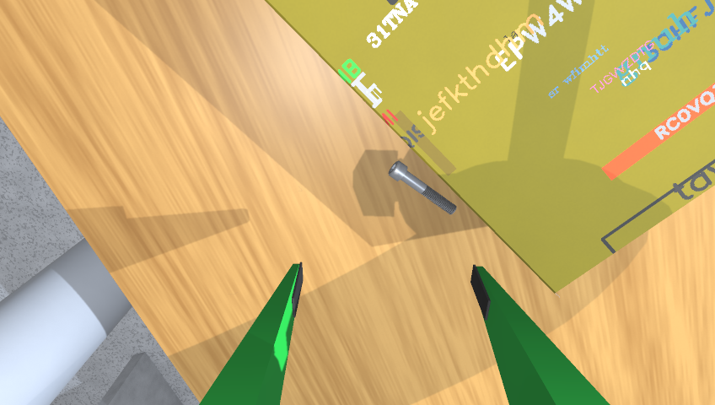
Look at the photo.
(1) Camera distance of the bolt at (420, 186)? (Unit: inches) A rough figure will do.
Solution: Maybe 9 in.
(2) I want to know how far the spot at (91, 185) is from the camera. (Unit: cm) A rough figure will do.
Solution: 23 cm or so.
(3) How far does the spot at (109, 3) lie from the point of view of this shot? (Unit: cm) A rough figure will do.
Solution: That's 19 cm.
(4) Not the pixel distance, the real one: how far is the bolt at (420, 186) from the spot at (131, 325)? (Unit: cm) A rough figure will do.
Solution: Close to 138 cm.
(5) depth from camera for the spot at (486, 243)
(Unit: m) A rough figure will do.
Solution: Approximately 0.24 m.
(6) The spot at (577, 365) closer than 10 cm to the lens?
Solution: Nope.
